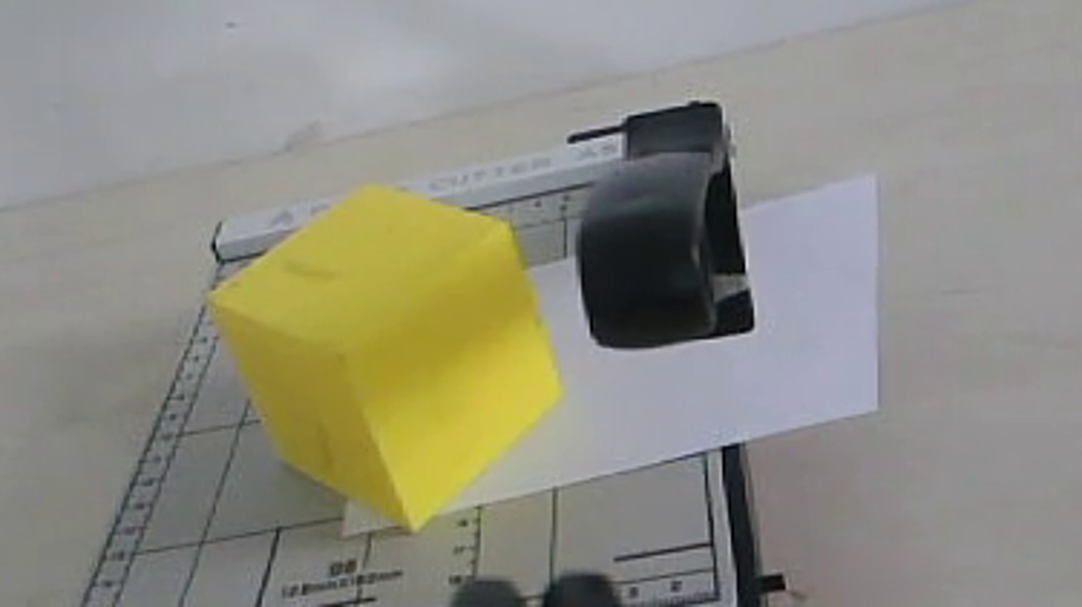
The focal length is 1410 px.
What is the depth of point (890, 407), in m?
0.423
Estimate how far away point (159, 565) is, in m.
0.391
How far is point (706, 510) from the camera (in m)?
0.350
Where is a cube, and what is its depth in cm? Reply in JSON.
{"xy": [387, 338], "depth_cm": 34.9}
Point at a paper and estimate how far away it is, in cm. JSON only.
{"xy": [637, 409], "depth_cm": 38.8}
